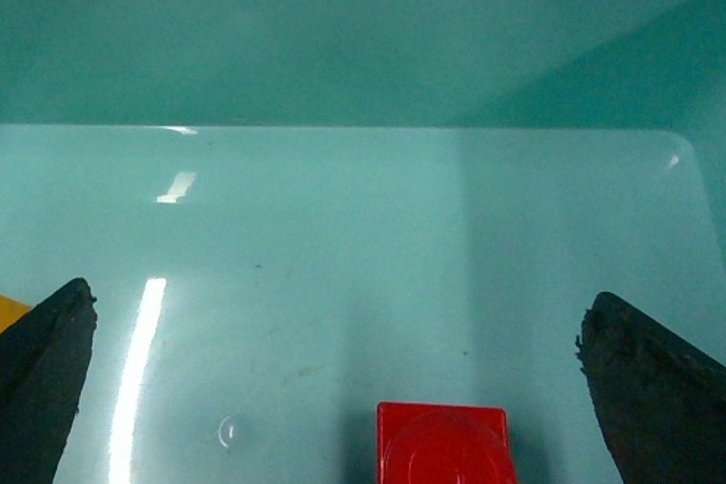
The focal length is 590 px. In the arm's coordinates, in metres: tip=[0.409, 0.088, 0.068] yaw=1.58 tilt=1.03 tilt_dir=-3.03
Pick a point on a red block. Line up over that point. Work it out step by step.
Red block: at (446, 452)
Going straight down, the gripper lands at: (365, 384)
Gap right in the picture ≈ 0.019 m
Gap up in the picture ≈ -0.022 m
Picture right, in the arm's axes = (cos(yaw), sin(yaw)) = (cos(1.58), sin(1.58)) = (-0.009, 1.000)
Picture up, in the arm's axes = (-sin(yaw), cos(yaw)) = (-1.000, -0.009)
Move = gap right × picture right + gap up × picture up = 0.019 × (-0.009, 1.000) + (-0.022) × (-1.000, -0.009) = (0.022, 0.019) m
Goal = tip + move = (0.409, 0.088) + (0.022, 0.019) = (0.431, 0.107) m
Distance to move = √(0.022² + 0.019²) = 0.029 m
Lined up before the move (within 0.02 m)? 0.029 ≥ 0.02, so no
